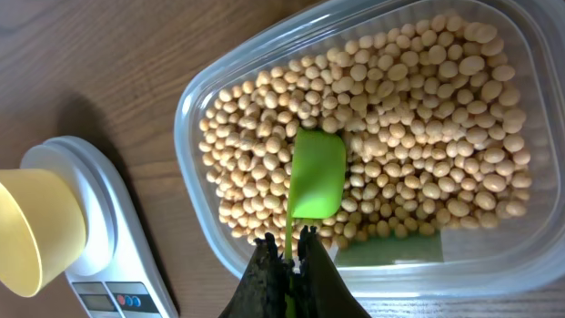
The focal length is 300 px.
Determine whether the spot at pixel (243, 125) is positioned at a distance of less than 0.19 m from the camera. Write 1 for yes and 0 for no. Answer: 1
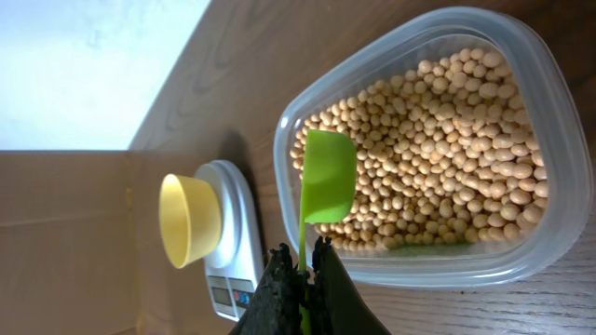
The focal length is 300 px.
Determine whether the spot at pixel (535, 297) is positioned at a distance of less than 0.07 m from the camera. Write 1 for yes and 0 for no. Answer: 0
